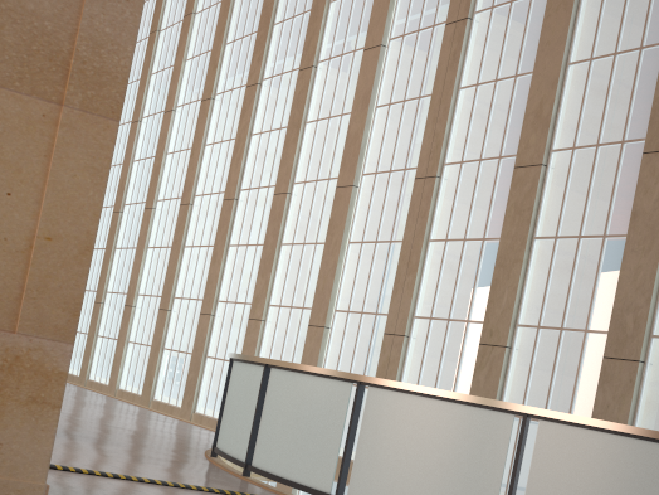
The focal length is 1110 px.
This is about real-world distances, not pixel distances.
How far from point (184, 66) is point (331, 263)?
576 inches

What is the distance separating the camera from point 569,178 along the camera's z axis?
2115 centimetres

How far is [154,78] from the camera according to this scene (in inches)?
1652

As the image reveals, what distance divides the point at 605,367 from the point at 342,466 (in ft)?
22.3

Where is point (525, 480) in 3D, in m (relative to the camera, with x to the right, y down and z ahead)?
(3.50, 4.19, 20.17)

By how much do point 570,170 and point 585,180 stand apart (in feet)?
1.51

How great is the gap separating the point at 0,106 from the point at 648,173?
12.7 metres

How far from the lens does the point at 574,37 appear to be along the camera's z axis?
2200cm

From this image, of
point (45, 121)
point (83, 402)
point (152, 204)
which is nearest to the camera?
point (45, 121)

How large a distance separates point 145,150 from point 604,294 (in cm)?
2466

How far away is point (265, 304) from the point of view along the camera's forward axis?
29913mm

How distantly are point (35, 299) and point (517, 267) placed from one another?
1335 centimetres

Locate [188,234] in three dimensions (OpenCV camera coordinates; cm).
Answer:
(-457, -41, 3583)

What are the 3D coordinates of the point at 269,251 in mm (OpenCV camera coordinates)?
(-1632, 108, 30362)

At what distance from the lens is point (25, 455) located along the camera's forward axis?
9623 millimetres

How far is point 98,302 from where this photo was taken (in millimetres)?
41359

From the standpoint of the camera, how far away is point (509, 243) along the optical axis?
2190 cm

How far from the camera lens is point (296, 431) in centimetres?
1492

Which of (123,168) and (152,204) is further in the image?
(123,168)

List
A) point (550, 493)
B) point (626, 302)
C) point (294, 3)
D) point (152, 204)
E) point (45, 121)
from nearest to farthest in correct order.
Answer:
point (45, 121), point (550, 493), point (626, 302), point (294, 3), point (152, 204)

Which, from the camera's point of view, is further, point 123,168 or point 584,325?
point 123,168

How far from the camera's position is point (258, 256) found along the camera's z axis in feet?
102

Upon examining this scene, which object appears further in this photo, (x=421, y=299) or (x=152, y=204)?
(x=152, y=204)
